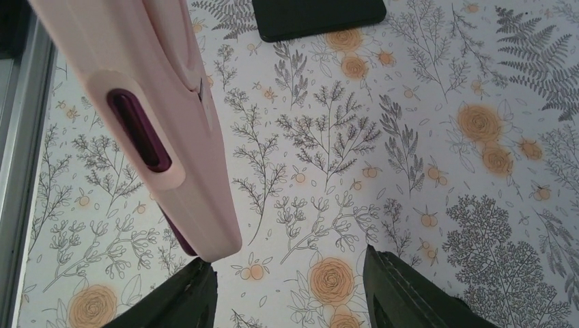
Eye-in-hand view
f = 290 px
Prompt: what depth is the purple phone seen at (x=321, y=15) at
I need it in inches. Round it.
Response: 13 in

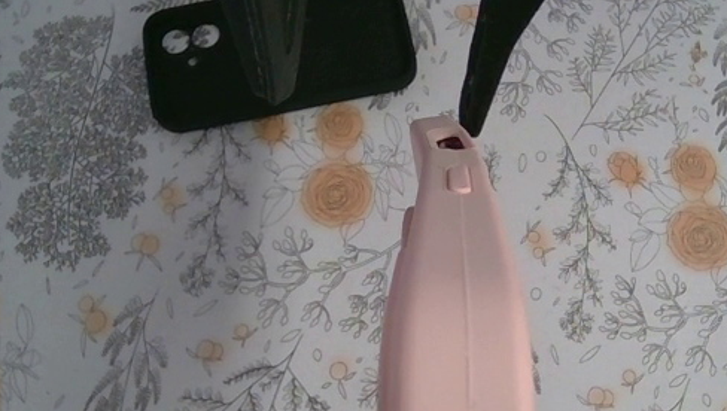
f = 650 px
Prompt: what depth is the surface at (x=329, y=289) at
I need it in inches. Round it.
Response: 14 in

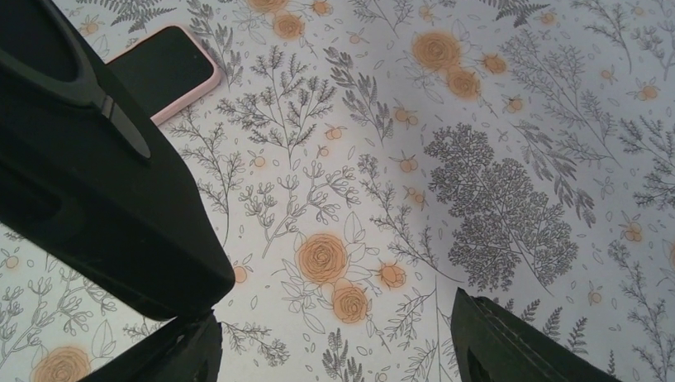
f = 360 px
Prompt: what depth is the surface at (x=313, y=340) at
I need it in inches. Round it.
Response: 10 in

